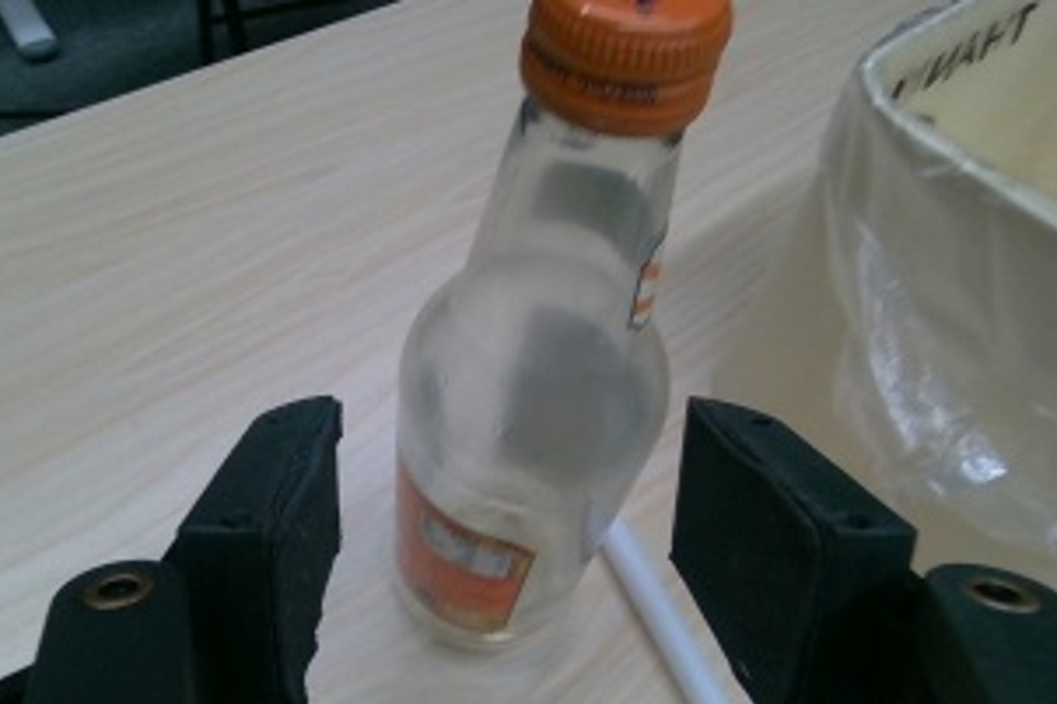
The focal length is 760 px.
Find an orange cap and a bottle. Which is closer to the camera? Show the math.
Orange cap: at (621, 57), depth ≈ 9.9 cm
Bottle: at (533, 387), depth ≈ 15.2 cm
Depths: 9.9 < 15.2
Closer to the camera: orange cap
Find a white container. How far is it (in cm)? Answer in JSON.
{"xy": [960, 344], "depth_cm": 20.0}
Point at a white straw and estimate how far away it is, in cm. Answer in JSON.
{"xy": [698, 677], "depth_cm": 25.6}
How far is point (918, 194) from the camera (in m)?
0.197
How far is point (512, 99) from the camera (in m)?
0.434
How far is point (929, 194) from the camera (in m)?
0.195
